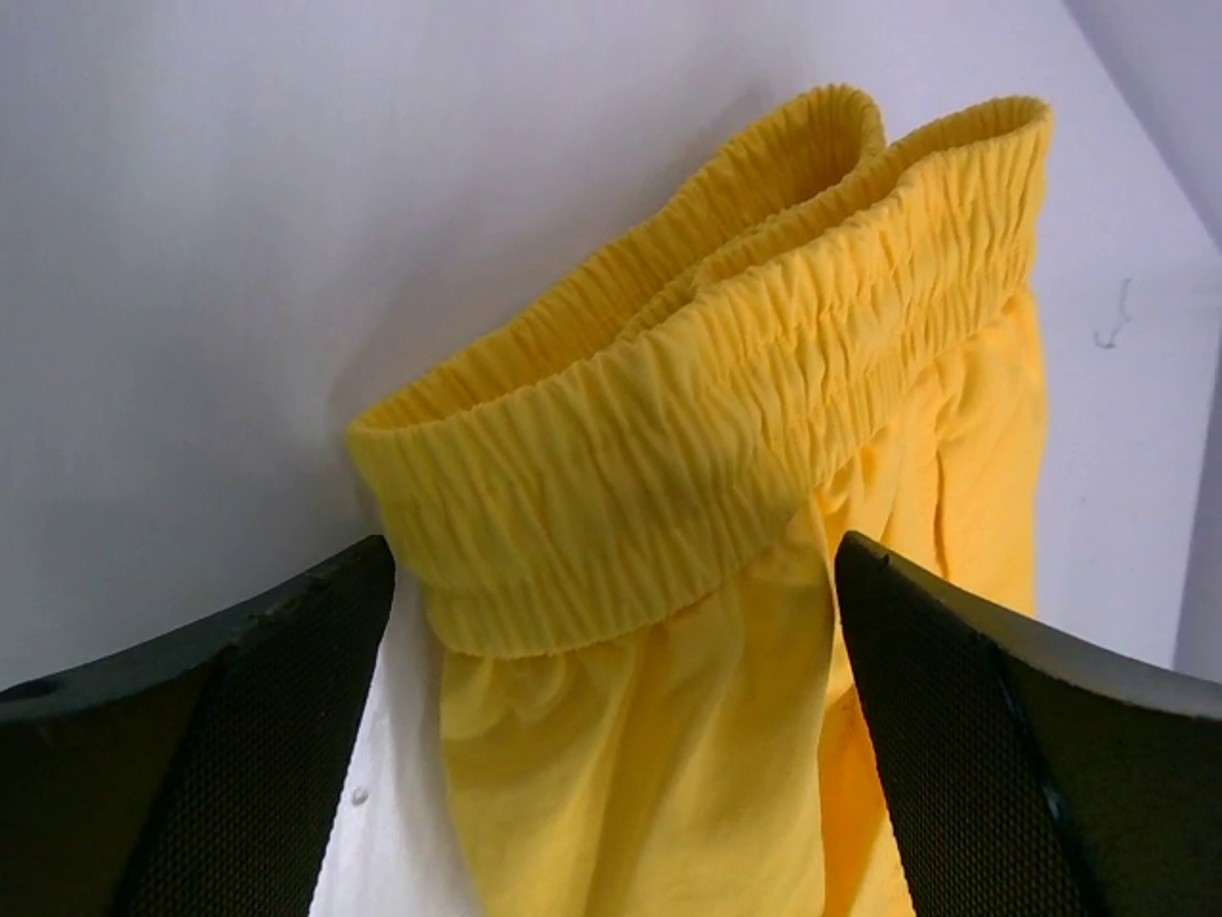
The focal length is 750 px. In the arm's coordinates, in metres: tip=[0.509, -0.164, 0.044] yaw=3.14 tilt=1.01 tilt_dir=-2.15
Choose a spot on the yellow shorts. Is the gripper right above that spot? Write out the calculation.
Yellow shorts: at (621, 488)
Spot straight below the gripper: (605, 546)
Offset right in the image: about -0.012 m (measured in the arm's xy plane; from this camera angle, the point appears right of the landing spot)
Offset up in the image: about 0.015 m
Image right, in the arm's axes = (cos(yaw), sin(yaw)) = (cos(3.14), sin(3.14)) = (-1.000, 0.002)
Image up, in the arm's axes = (-sin(yaw), cos(yaw)) = (-0.002, -1.000)
Move = offset right * image right + offset up * image up = -0.012 * (-1.000, 0.002) + 0.015 * (-0.002, -1.000) = (0.012, -0.015) m
New position = tip + move = (0.509, -0.164) + (0.012, -0.015) = (0.521, -0.179) m
Length of the move = sqrt(0.012^2 + (-0.015)^2) = 0.019 m
Lined up (within 0.02 m)? 0.019 < 0.02, so yes
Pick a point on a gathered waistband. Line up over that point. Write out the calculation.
Gathered waistband: at (608, 453)
Spot straight below the gripper: (605, 546)
Offset right in the image: about -0.014 m
Offset up in the image: about 0.020 m
Image right, in the arm's axes = (cos(yaw), sin(yaw)) = (cos(3.14), sin(3.14)) = (-1.000, 0.002)
Image up, in the arm's axes = (-sin(yaw), cos(yaw)) = (-0.002, -1.000)
Move = offset right * image right + offset up * image up = -0.014 * (-1.000, 0.002) + 0.020 * (-0.002, -1.000) = (0.014, -0.020) m
New position = tip + move = (0.509, -0.164) + (0.014, -0.020) = (0.523, -0.184) m
Length of the move = sqrt(0.014^2 + (-0.020)^2) = 0.024 m
Lined up to begin with (within 0.02 m)? 0.024 >= 0.02, so no
